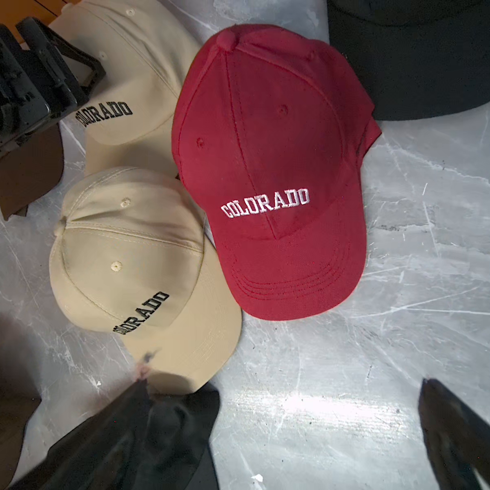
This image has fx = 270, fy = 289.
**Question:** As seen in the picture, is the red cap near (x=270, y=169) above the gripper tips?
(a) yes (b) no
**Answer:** (a) yes

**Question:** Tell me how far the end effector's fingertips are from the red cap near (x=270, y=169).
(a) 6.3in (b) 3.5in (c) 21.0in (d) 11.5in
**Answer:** (a) 6.3in

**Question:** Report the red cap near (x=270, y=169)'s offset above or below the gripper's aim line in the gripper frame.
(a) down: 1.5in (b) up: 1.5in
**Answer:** (b) up: 1.5in

